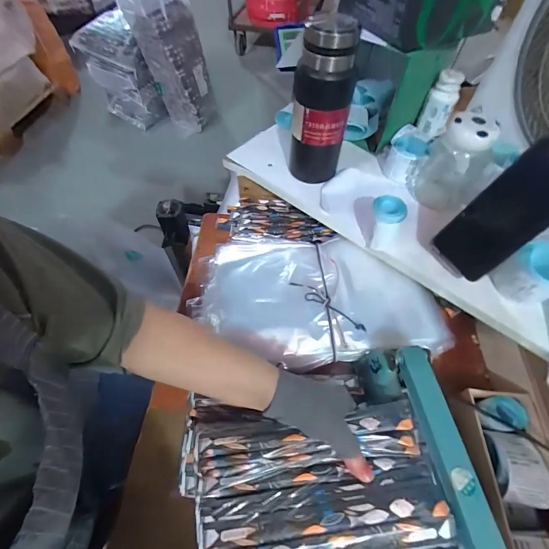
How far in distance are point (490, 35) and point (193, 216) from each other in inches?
37.81

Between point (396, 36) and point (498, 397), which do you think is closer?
point (498, 397)

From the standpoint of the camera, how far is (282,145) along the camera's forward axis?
0.57m

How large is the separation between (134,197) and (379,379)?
169.1cm

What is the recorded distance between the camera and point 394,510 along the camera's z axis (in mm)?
293

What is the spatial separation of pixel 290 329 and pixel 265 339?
0.04 meters

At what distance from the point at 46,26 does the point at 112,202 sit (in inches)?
36.26

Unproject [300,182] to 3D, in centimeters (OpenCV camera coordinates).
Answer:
(4.4, -15.5, 52.7)

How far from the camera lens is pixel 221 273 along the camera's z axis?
1.646ft

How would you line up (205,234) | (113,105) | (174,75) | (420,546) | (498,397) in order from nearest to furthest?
(420,546)
(498,397)
(205,234)
(174,75)
(113,105)

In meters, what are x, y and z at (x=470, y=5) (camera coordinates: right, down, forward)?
(0.255, -0.349, 0.406)

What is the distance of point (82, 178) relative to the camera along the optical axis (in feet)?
5.77

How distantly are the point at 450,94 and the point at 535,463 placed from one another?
0.55 metres

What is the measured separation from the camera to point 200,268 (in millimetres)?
566

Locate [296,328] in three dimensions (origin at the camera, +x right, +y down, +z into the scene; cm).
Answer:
(3.1, 7.7, 44.4)

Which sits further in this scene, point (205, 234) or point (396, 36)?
point (205, 234)

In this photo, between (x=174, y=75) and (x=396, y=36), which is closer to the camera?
(x=396, y=36)

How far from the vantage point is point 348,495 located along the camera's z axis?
306 millimetres

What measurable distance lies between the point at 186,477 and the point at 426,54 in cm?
66.2

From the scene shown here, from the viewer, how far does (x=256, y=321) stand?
1.483ft

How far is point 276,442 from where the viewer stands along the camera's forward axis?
1.100 feet

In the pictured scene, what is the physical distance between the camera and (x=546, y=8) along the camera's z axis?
1.365 ft

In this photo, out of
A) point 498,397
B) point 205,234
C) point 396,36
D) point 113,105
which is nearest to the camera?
point 498,397
